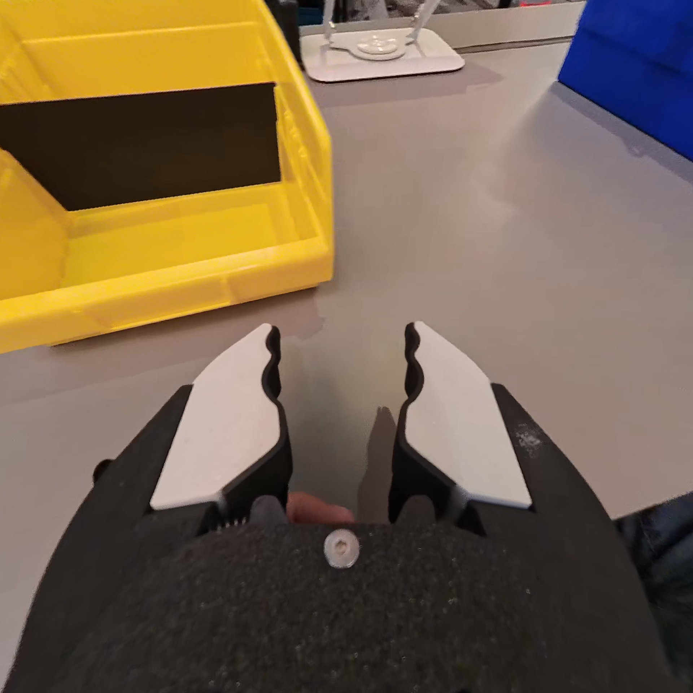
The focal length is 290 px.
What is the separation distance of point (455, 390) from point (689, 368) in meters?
0.217

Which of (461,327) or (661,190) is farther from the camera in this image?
(661,190)

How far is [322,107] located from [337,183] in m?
0.157

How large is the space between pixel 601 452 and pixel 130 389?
0.924 ft

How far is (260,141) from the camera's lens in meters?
0.243

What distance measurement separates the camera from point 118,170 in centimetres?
23.2

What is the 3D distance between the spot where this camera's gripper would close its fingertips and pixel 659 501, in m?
0.190

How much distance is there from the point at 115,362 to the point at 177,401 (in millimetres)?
148

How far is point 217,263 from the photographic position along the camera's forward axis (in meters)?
0.165

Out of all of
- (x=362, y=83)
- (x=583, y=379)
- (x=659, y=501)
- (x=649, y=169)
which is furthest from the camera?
(x=362, y=83)

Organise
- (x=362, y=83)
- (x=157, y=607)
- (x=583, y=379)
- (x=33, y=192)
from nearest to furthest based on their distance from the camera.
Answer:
(x=157, y=607) < (x=583, y=379) < (x=33, y=192) < (x=362, y=83)

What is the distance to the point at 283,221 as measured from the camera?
0.254 meters

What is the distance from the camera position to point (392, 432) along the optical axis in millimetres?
170

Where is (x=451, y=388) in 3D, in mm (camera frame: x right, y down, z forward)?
(32, 13, 88)

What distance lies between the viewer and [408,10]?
259.5 cm

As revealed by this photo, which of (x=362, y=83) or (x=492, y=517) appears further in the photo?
(x=362, y=83)

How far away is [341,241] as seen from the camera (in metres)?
0.247

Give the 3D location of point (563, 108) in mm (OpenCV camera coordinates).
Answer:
(270, -296, 360)

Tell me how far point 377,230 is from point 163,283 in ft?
0.561

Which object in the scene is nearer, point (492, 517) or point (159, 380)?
point (492, 517)

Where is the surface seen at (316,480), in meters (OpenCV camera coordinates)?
(-0.016, 0.072, 0.157)

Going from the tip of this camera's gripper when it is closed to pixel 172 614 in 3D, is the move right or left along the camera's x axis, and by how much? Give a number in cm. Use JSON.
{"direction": "left", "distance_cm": 2.4}

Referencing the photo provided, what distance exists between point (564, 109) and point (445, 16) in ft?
1.155

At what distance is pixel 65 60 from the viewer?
0.263 m

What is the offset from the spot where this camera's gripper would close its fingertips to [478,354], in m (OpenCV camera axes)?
(0.090, 0.016, 0.052)

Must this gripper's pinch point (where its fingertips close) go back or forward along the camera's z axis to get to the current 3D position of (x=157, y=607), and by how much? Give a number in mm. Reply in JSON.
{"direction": "back", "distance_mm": 100}

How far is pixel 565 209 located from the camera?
0.876ft
